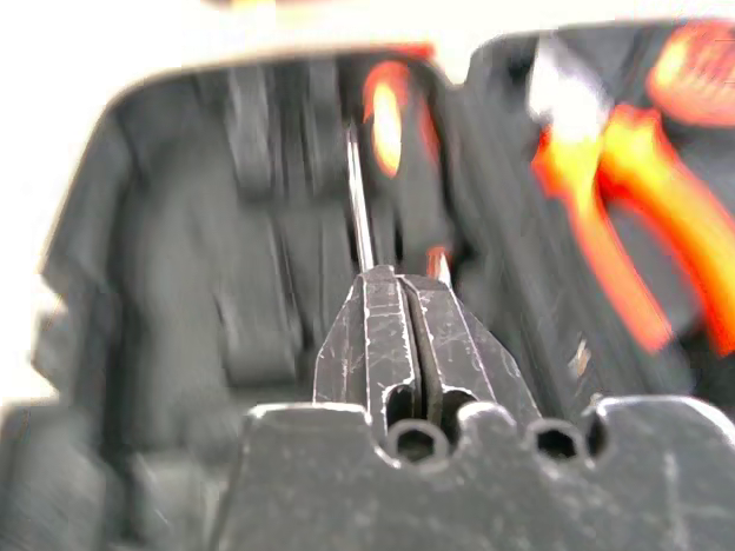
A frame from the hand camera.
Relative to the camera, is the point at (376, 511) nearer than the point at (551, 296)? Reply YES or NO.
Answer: YES.
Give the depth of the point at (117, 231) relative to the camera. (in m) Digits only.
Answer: 0.169
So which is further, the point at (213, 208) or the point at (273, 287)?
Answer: point at (213, 208)
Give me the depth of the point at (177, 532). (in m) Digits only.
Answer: 0.121
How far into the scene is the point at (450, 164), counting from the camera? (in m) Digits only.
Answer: 0.167
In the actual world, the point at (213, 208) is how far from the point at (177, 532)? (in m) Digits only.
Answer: 0.110
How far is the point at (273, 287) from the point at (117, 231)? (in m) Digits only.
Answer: 0.068
